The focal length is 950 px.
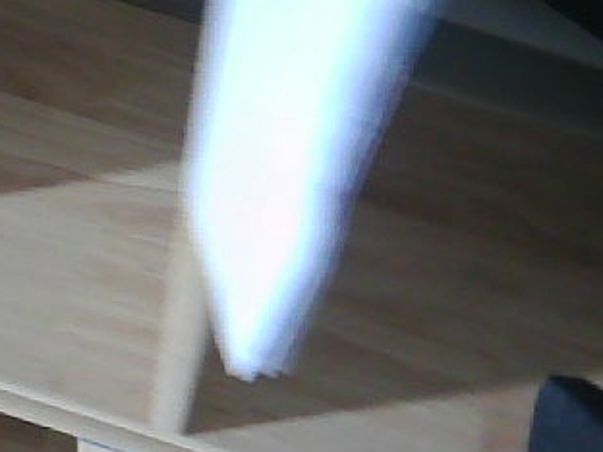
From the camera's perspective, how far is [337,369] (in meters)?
0.572

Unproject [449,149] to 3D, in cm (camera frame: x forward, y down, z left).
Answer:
(67.8, -5.3, -10.2)

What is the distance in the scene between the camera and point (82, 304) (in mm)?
561

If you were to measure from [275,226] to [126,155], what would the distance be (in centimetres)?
39.3

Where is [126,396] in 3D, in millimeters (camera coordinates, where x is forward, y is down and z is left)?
(537, 97, 99)

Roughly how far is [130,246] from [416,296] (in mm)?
181

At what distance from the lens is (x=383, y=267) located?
0.616 meters

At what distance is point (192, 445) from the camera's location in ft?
1.765

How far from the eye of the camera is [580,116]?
713 mm

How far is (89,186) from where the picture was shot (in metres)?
0.605

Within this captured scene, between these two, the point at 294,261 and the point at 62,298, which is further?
the point at 62,298

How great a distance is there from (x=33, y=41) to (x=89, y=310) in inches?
8.57

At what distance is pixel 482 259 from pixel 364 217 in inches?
3.16

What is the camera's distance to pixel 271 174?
0.236m

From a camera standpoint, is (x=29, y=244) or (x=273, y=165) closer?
(x=273, y=165)

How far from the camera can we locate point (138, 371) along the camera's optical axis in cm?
54.4

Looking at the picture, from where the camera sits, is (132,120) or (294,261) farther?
(132,120)

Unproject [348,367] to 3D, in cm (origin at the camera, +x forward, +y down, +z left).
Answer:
(57.4, 8.4, -2.8)

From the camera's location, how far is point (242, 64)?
7.48 inches

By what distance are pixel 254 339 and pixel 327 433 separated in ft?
0.906

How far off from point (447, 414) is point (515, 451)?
0.043 m
